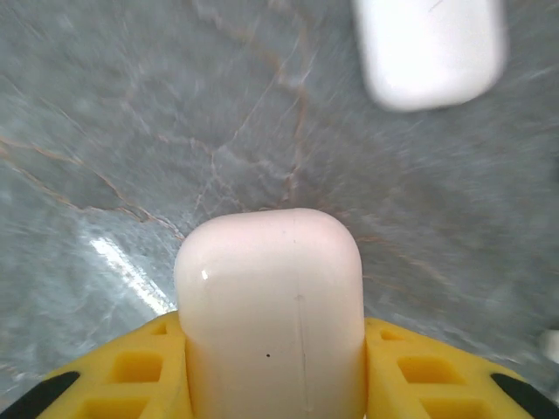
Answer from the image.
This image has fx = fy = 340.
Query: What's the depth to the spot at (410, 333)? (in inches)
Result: It's roughly 3.1 inches from the lens.
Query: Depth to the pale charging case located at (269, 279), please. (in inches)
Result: The pale charging case located at (269, 279) sits about 2.9 inches away.
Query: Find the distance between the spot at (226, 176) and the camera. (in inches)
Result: Maybe 5.3 inches.
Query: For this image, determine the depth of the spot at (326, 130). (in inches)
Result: About 5.2 inches from the camera.
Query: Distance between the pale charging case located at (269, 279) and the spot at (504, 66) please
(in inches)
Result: Roughly 4.9 inches in a straight line.
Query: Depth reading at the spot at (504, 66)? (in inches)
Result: The spot at (504, 66) sits about 5.1 inches away.
